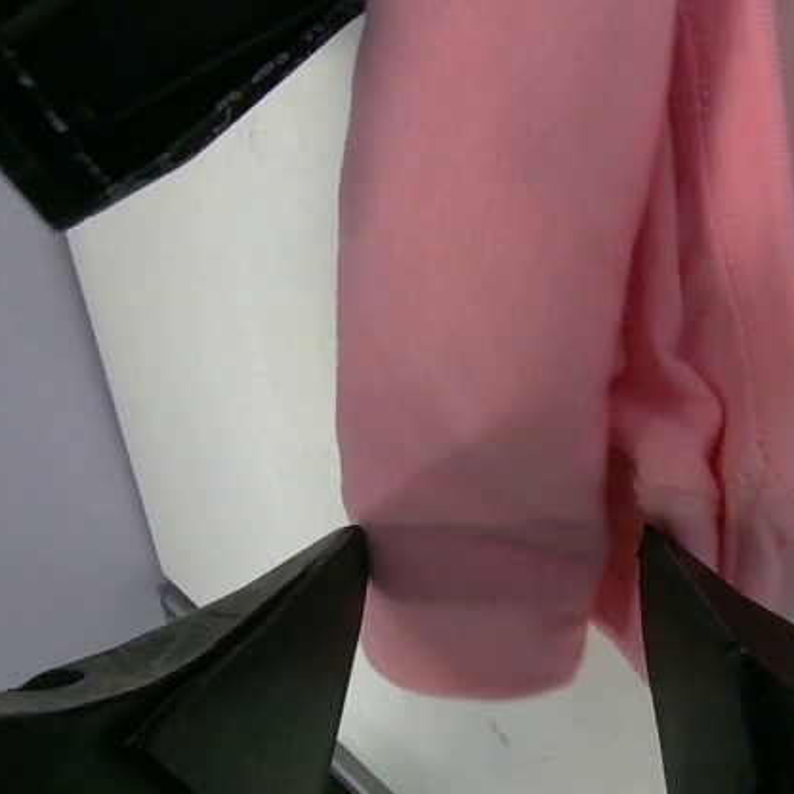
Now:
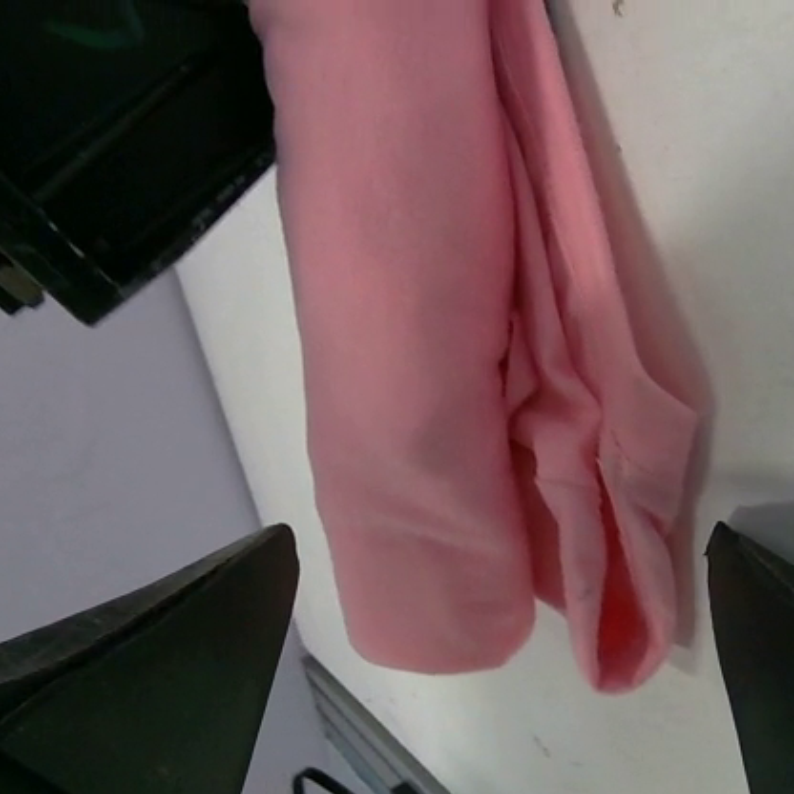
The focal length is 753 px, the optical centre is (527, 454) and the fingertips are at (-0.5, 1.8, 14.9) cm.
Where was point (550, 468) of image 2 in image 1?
[665, 474]
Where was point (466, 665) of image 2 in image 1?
[503, 693]
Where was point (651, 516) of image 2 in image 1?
[781, 534]
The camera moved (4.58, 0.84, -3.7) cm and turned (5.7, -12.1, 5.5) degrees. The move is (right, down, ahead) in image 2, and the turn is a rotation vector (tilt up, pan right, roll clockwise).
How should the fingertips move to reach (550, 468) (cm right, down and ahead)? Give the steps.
Same point in image 1: (665, 474)
Lens distortion: small
With the camera's turn undone = (665, 474) rotated by (-5.7, 12.1, -5.5) degrees = (845, 531)
Disparity in x = 845 - 550 = 295 px
Pixels from centre = 845 - 527 = 318 px
Depth = (focal length · move right - pixels from centre · move ahead) / disparity = (753 · 4.58 - 318 · (-3.7)) / 295 = (3448.74 - (-1176.6)) / 295 = 4625.34 / 295 = 15.7 cm
Right of the camera = (x - centre x) · depth / focal length = (550 - 527) · 15.7 / 753 = 0.5 cm
Down from the camera = (y - centre y) · depth / focal length = (468 - 454) · 15.7 / 753 = 0.3 cm
From the fingertips = (right, down, depth) - fingertips = (0.5, 0.3, 15.7) - (-0.5, 1.8, 14.9) = (1.0, -1.5, 0.8) cm
If I closed now, would that point be between the fingertips? no
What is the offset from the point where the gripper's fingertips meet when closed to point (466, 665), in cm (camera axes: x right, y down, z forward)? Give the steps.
Same point in image 1: (503, 693)
Lens distortion: small
With the camera's turn undone = (503, 693) rotated by (-5.7, 12.1, -5.5) degrees = (694, 778)
Disparity in x = 694 - 466 = 228 px
Pixels from centre = 694 - 527 = 167 px
Depth = (focal length · move right - pixels from centre · move ahead) / disparity = (753 · 4.58 - 167 · (-3.7)) / 228 = (3448.74 - (-617.9)) / 228 = 4066.64 / 228 = 17.8 cm
Right of the camera = (x - centre x) · depth / focal length = (466 - 527) · 17.8 / 753 = -1.4 cm
Down from the camera = (y - centre y) · depth / focal length = (665 - 454) · 17.8 / 753 = 5.0 cm
From the fingertips = (right, down, depth) - fingertips = (-1.4, 5.0, 17.8) - (-0.5, 1.8, 14.9) = (-0.9, 3.2, 2.9) cm
If I closed now, would that point be between the fingertips? no
